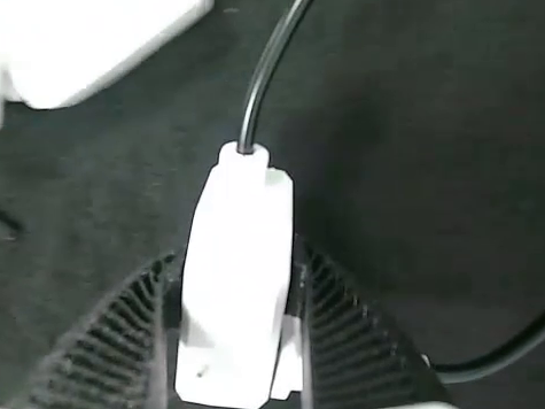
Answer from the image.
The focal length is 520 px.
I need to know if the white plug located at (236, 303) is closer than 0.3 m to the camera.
Yes
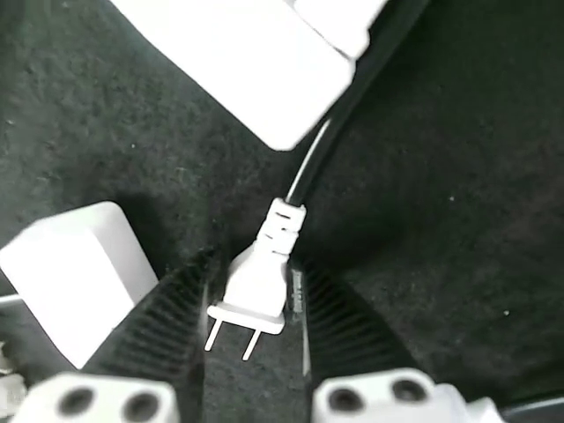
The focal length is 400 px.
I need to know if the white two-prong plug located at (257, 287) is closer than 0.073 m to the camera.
No
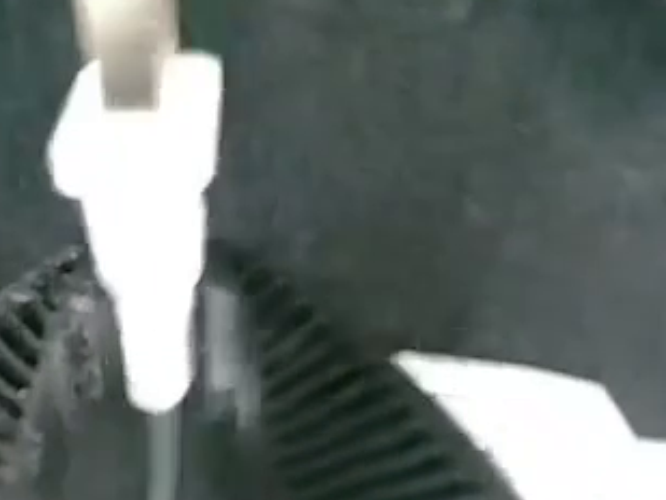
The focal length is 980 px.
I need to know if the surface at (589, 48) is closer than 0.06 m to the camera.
No
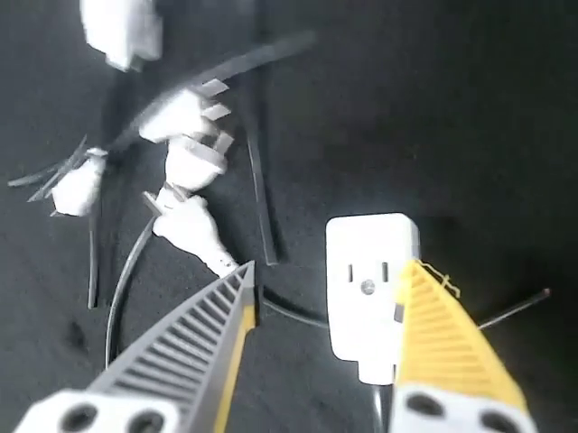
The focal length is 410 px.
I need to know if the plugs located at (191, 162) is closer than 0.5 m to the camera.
Yes
